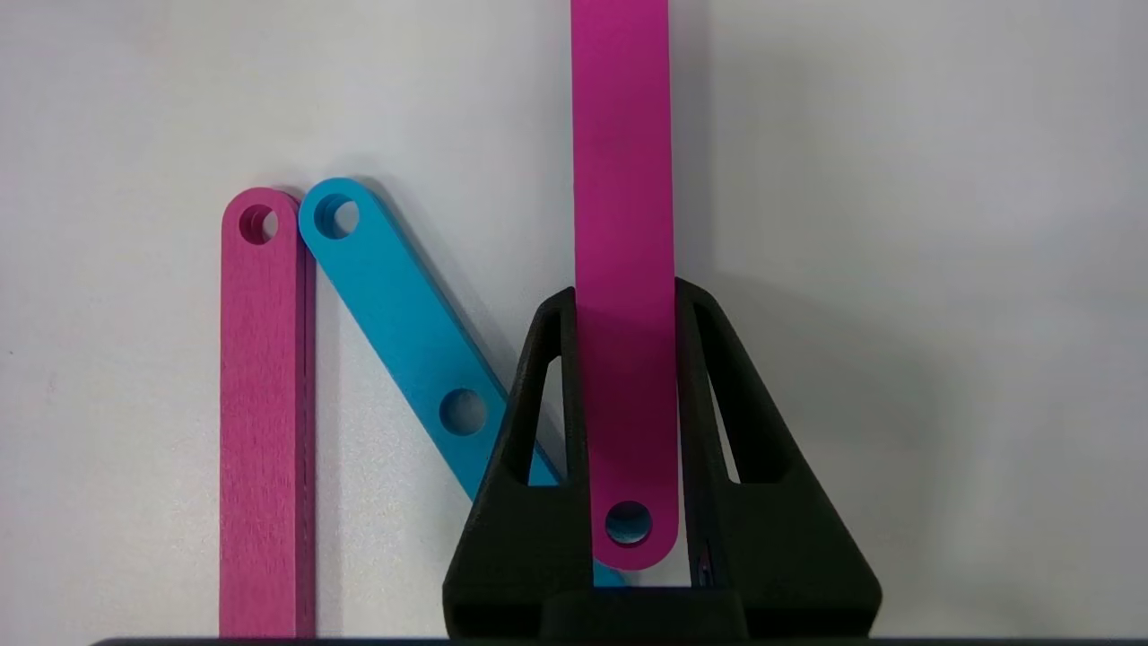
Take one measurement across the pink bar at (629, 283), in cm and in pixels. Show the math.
Actual size ~ 1.9 cm
Endpoints: (576, 285), (673, 283)
Size in pixels = sqrt((673 - 576)**2 + (285 - 283)**2) = 97 px
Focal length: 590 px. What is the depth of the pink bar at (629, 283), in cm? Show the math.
Depth = focal length * actual size / size in pixels = 590 * 1.9 / 97 = 11.6 cm
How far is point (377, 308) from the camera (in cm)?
12.5
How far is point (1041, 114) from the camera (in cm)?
12.0
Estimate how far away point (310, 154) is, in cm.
13.3
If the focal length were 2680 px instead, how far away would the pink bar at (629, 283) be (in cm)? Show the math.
Depth = focal length * actual size / size in pixels = 2680 * 1.9 / 97 = 52.5 cm
